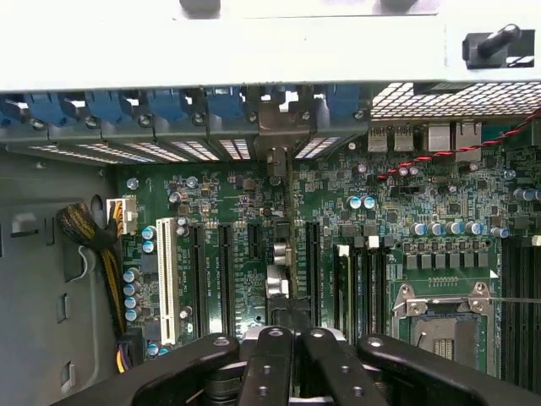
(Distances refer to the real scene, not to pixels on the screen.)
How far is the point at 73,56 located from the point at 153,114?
0.139 ft

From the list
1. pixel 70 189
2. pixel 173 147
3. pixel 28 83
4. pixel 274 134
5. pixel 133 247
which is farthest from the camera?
pixel 133 247

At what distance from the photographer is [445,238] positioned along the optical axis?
241 mm

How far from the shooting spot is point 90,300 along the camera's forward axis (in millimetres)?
206

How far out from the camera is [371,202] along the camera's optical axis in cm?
23.2

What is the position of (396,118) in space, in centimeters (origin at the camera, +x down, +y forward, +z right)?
(-5.4, 20.2, 7.7)

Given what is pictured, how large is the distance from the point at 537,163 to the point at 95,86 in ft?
0.942

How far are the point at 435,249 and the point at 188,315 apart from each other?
184mm

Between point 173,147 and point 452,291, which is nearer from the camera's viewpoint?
point 173,147

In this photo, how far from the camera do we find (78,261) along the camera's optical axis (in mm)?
189

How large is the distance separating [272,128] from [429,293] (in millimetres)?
188

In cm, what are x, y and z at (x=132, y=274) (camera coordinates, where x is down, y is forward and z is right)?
(4.7, 23.0, -9.5)

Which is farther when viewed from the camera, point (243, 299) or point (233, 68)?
point (243, 299)

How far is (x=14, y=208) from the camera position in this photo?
0.146 meters

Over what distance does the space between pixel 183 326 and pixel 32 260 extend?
0.113 metres

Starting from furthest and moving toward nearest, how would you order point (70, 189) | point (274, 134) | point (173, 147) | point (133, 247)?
point (133, 247) > point (70, 189) > point (173, 147) > point (274, 134)

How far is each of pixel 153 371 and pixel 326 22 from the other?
0.101 meters

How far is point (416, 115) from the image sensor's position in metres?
0.196

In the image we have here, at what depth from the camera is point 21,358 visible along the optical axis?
0.147 metres

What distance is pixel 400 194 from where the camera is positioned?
23.9 centimetres

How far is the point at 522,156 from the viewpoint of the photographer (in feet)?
0.790

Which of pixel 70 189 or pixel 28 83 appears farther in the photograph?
pixel 70 189

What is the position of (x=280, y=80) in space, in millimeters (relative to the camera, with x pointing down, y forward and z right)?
(-33, 86, 3)
